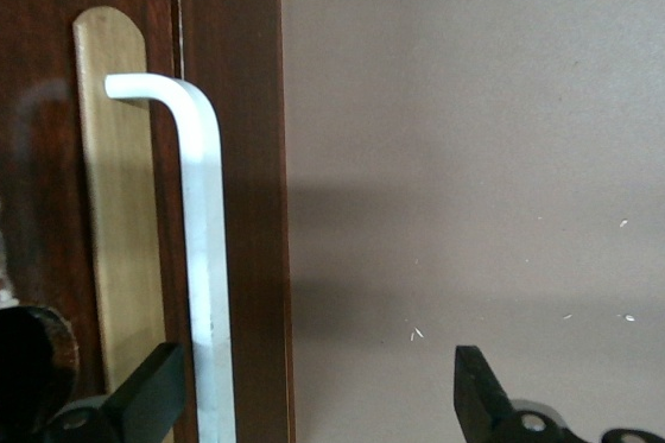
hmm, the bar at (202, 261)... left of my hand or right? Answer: left
